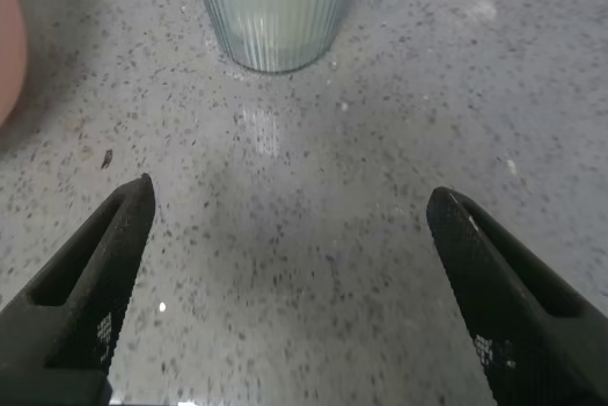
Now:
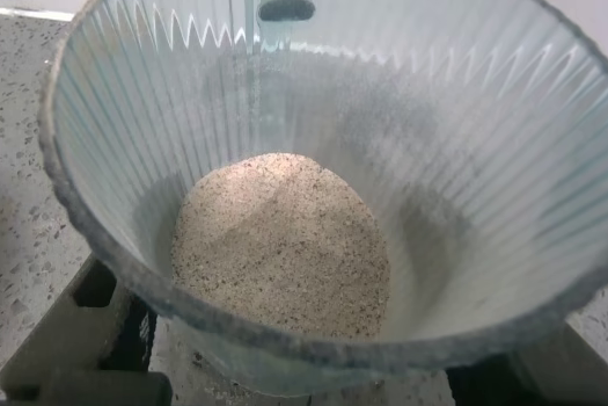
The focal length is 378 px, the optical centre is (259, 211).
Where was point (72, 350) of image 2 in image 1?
on the gripper
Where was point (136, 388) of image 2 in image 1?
on the gripper
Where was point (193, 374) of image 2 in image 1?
[219, 65]
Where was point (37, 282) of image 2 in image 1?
[114, 19]
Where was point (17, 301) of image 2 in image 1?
[104, 30]
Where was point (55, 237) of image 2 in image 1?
out of view
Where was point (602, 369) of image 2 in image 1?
on the gripper
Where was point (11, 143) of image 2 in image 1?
out of view
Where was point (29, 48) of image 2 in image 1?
out of view
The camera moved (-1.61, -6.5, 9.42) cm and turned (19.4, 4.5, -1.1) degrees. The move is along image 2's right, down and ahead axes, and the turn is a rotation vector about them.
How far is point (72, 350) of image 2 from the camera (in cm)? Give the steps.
Match in image 1: it moves with the camera, so can't triangulate
Depth by eye ≈ 6.8 cm
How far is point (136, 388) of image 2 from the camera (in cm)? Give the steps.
Match in image 1: it moves with the camera, so can't triangulate
Depth by eye ≈ 6.3 cm
